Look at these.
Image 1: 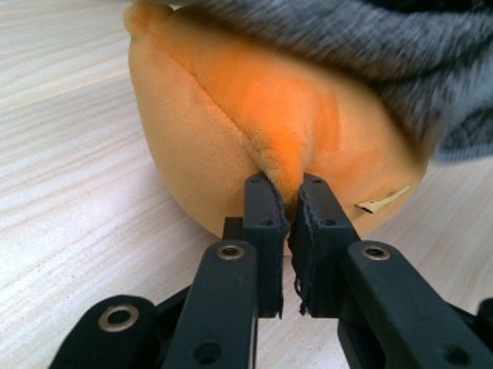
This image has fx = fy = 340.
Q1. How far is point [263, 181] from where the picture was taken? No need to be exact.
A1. ~98 mm

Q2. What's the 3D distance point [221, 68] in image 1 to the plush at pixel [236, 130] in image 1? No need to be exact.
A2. ~34 mm

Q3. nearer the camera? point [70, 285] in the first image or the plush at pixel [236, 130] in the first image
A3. The plush at pixel [236, 130] in the first image

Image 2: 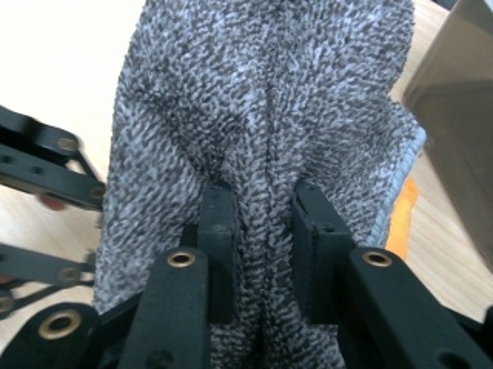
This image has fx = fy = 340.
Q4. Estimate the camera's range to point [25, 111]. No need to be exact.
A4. ~291 mm

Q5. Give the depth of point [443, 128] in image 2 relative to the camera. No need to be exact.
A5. ~281 mm

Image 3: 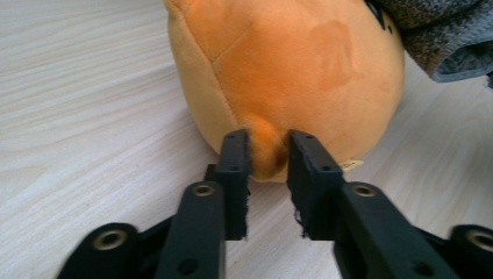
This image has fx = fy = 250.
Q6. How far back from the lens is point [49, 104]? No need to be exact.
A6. ~164 mm

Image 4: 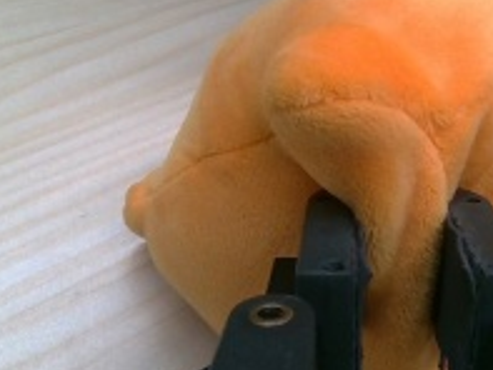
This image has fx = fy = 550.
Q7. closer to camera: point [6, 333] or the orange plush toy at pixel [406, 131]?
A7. The orange plush toy at pixel [406, 131]

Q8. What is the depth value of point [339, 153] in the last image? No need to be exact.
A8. ~91 mm

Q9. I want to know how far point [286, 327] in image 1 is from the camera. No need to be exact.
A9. ~155 mm

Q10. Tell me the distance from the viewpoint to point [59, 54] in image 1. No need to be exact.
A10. ~234 mm

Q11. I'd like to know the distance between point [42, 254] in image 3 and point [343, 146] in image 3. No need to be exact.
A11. ~151 mm

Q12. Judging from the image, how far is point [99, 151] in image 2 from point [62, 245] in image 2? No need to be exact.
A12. ~83 mm

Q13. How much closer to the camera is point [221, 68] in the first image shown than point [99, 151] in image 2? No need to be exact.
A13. 152 mm

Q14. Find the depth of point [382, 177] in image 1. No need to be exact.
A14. ~118 mm

